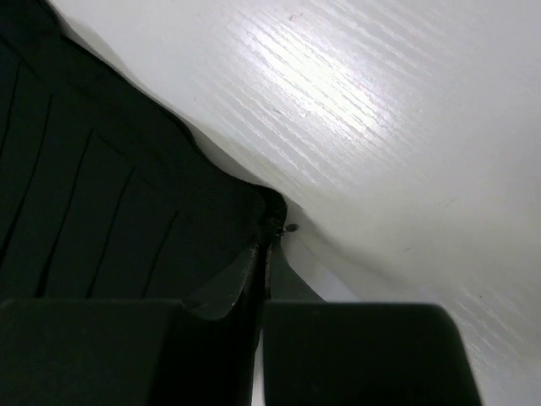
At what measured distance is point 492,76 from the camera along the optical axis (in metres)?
0.115

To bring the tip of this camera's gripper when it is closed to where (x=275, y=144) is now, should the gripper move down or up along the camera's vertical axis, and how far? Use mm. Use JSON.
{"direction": "up", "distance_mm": 46}

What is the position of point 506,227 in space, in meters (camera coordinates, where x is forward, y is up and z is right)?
(0.119, -0.010, 0.083)

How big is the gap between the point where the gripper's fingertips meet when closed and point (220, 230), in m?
0.029

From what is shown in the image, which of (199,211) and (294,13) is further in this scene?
(199,211)

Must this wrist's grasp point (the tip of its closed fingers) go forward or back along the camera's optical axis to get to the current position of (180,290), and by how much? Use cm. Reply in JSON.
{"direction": "forward", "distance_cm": 3.0}

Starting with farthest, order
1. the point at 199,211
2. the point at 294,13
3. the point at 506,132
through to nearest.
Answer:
the point at 199,211 > the point at 294,13 > the point at 506,132

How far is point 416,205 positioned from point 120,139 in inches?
6.36

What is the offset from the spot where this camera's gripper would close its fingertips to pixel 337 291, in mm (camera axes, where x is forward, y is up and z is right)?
(4, -23, 33)

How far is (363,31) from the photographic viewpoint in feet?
0.432

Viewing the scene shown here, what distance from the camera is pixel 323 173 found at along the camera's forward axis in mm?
148

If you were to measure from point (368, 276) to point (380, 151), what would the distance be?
5.4 cm

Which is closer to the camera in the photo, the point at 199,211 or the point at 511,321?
the point at 511,321

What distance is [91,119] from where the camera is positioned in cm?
19.8

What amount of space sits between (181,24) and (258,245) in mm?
123

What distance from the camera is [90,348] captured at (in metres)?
0.031

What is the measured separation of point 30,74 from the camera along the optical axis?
21.8cm

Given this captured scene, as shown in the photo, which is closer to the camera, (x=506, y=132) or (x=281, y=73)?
(x=506, y=132)

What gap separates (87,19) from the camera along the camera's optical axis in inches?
7.86

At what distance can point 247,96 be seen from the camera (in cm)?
15.9

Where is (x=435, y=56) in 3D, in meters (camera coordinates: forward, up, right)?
(0.122, 0.054, 0.058)

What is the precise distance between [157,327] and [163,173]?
0.157 metres

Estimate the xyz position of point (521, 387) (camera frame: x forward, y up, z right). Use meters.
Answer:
(0.124, -0.071, 0.092)

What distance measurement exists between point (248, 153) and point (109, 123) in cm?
9.1

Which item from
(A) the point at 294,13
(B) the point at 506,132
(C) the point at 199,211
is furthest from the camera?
(C) the point at 199,211

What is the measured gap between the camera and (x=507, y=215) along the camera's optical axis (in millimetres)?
119

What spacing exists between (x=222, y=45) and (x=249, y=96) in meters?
0.029
